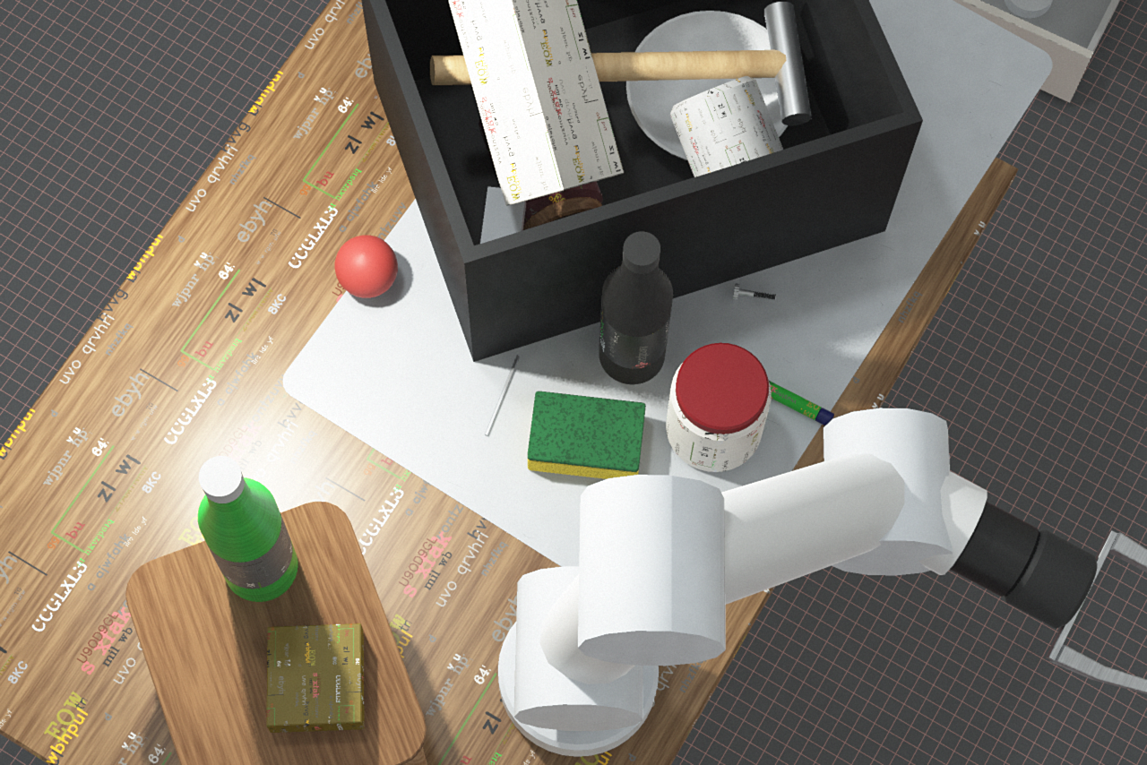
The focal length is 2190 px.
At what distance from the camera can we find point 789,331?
6.508 feet

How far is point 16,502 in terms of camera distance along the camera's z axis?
6.302ft

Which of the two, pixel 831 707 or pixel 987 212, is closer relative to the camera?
pixel 987 212

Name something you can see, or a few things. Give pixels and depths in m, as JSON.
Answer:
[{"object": "bottle", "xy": [635, 313], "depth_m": 1.822}, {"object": "sponge", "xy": [585, 435], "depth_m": 1.910}]

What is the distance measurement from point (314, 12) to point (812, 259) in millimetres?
1177

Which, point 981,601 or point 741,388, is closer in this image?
point 741,388

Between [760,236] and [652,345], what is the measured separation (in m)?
0.143

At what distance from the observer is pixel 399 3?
1931 millimetres

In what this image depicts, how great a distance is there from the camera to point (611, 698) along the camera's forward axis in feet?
5.630

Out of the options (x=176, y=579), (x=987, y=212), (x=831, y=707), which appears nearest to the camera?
(x=176, y=579)

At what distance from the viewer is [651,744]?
1.850 m

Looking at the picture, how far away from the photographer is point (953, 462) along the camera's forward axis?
9.003 feet

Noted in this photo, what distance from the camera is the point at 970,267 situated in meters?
2.839

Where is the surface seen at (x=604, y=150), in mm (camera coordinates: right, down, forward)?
(27, -199, 1884)

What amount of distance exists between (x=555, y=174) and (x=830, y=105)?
32.9cm

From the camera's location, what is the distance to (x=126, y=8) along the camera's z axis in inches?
116.64

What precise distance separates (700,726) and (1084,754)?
460 mm

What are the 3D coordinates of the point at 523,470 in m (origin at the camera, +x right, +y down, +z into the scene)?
(-0.044, 0.078, 1.934)
